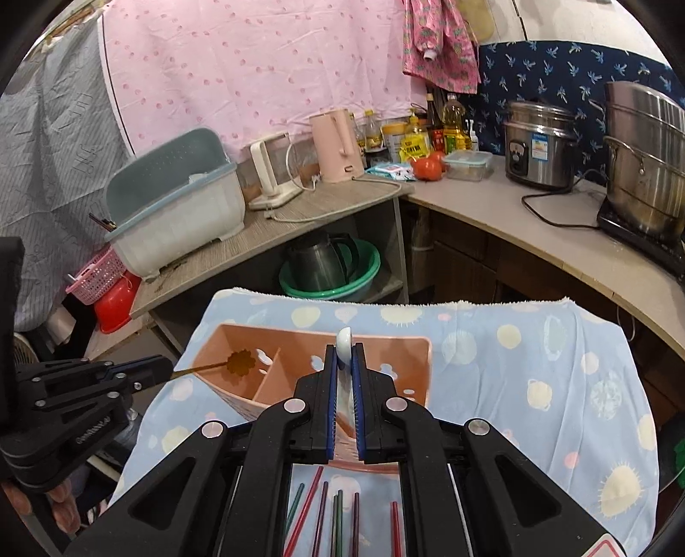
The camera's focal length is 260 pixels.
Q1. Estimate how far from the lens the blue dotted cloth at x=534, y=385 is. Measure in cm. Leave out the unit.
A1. 23.3

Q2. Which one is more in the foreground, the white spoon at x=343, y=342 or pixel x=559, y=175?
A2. white spoon at x=343, y=342

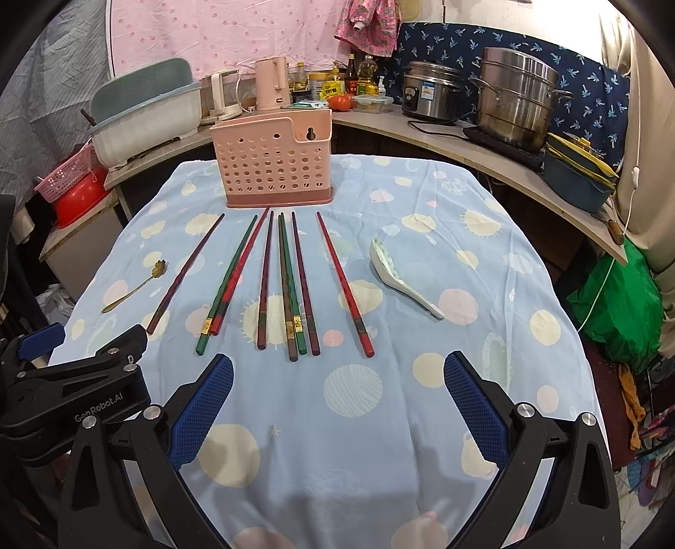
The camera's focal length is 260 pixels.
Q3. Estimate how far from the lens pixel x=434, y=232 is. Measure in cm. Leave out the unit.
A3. 34.6

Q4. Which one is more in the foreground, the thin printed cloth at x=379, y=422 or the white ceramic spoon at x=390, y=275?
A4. thin printed cloth

